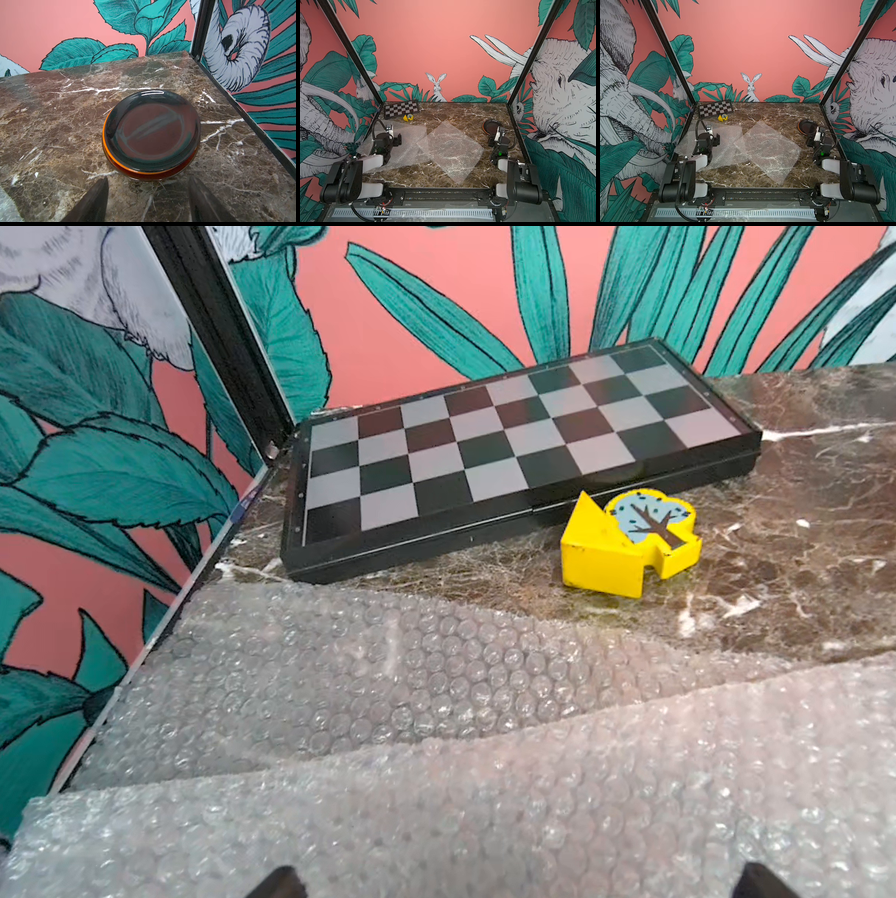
The remaining forward travel before the fingers are even with the flat bubble wrap @ 510,763 is 8.7 cm.
The left-right offset of the flat bubble wrap @ 510,763 with respect to the end effector is 0.2 cm left.
